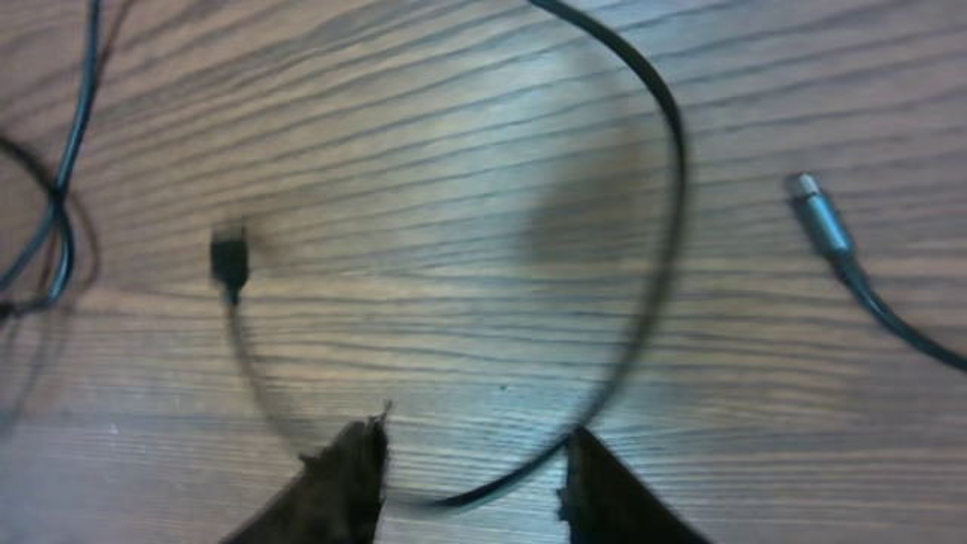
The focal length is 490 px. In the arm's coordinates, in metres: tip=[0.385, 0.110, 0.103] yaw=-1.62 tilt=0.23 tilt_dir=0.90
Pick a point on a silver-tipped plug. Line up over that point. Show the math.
Silver-tipped plug: at (818, 212)
Where the gripper would land: (532, 280)
Error right in the image ≈ 0.096 m
Error up in the image ≈ 0.033 m
Image right, in the arm's axes = (cos(yaw), sin(yaw)) = (cos(-1.62), sin(-1.62)) = (-0.049, -0.999)
Image up, in the arm's axes = (-sin(yaw), cos(yaw)) = (0.999, -0.049)
Move = error right · image right + error up · image up = 0.096 · (-0.049, -0.999) + 0.033 · (0.999, -0.049) = (0.028, -0.098) m
New position = tip + move = (0.385, 0.110) + (0.028, -0.098) = (0.413, 0.012) m
Length of the move = √(0.028² + (-0.098)²) = 0.102 m
Lined up already (within 0.02 m)? 0.102 ≥ 0.02, so no
